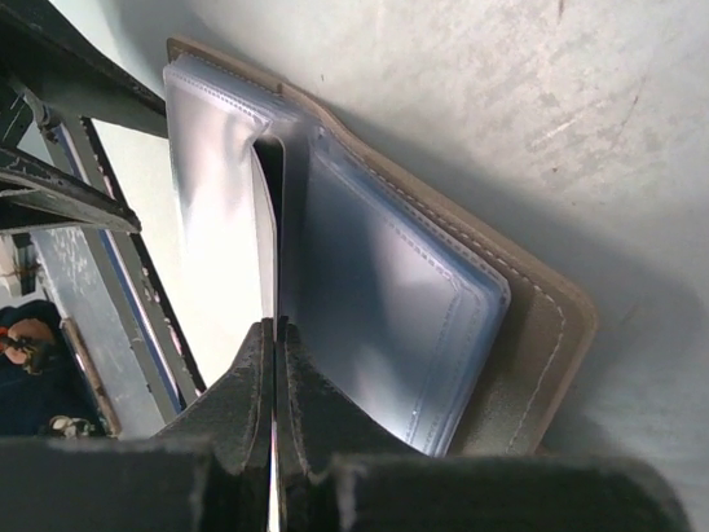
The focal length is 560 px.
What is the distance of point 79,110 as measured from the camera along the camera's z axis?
0.214 metres

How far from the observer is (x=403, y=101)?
121 millimetres

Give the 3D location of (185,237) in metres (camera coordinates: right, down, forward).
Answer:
(-0.065, -0.011, 0.207)

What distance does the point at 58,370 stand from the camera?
1063 millimetres

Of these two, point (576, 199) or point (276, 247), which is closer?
point (576, 199)

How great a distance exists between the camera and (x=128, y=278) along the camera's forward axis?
366 millimetres

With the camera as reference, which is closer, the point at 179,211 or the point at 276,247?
the point at 276,247

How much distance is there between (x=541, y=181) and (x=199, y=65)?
4.55 inches

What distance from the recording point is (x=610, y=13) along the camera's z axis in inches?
3.35

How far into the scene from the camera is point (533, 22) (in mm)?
94

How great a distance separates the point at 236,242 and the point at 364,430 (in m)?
0.116

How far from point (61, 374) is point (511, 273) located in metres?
1.160

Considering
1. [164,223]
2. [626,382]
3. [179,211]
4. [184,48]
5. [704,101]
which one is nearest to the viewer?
[704,101]

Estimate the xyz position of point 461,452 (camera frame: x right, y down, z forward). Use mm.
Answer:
(24, 43, 133)

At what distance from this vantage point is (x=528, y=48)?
96mm

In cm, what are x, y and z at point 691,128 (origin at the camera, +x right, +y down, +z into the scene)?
(4.6, -1.9, 8.3)

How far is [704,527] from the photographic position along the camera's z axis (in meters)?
0.103

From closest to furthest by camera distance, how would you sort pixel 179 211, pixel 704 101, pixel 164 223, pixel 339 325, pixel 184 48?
pixel 704 101 → pixel 339 325 → pixel 184 48 → pixel 179 211 → pixel 164 223

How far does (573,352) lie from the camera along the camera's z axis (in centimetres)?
10.3

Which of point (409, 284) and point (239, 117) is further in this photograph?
point (239, 117)

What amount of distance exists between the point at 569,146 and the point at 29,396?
118.1 centimetres

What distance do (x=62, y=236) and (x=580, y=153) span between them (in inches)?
20.91

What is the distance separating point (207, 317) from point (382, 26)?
7.46 inches
